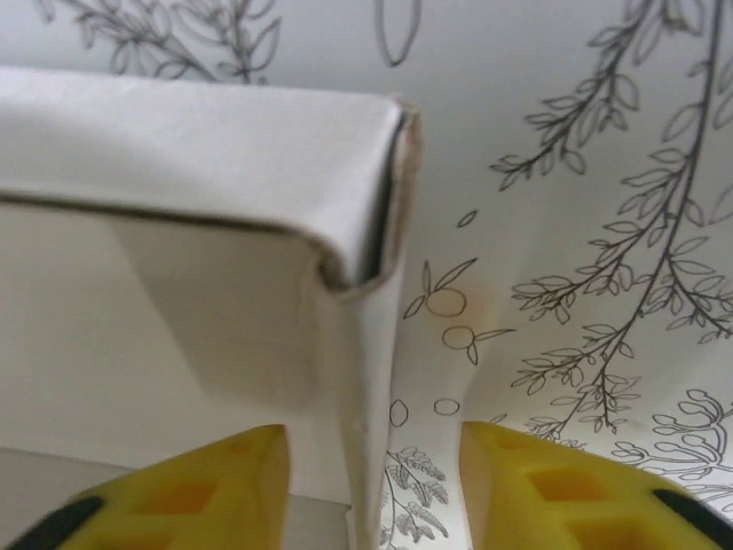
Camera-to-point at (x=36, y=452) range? 6 inches.
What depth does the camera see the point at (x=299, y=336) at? 3 inches.
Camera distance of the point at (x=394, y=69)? 2 inches.
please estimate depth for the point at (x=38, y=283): 3 inches.
